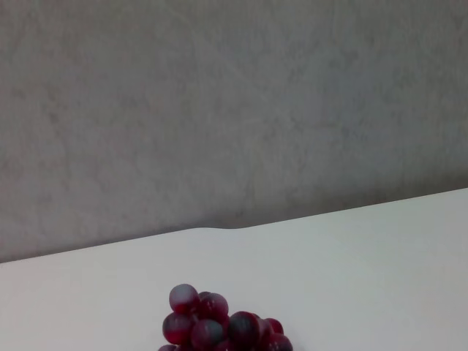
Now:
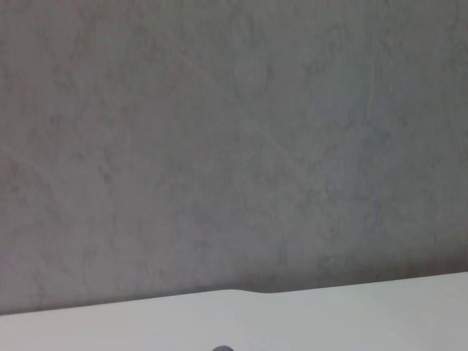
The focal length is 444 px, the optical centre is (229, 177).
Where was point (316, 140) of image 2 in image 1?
[280, 65]
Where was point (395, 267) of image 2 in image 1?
[364, 194]
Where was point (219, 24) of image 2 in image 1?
out of view
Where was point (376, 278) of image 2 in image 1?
[345, 207]
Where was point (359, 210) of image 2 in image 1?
[326, 138]
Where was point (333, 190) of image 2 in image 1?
[299, 119]
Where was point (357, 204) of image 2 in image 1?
[324, 132]
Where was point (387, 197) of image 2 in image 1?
[355, 123]
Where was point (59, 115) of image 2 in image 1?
out of view
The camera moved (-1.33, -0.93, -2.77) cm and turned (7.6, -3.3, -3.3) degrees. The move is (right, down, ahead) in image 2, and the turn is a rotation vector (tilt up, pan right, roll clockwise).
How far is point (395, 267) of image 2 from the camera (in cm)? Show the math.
Same point in image 1: (364, 194)
Lens distortion: small
With the camera's turn undone = (364, 194) rotated by (-7.6, 3.3, 3.3) degrees = (392, 263)
Shift in y = 263 - 267 = -4 px, too small to triangulate
Depth by eye ≈ 55.0 cm
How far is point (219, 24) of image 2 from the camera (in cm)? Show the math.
Same point in image 1: out of view, so can't triangulate
Depth by eye ≈ 48.4 cm
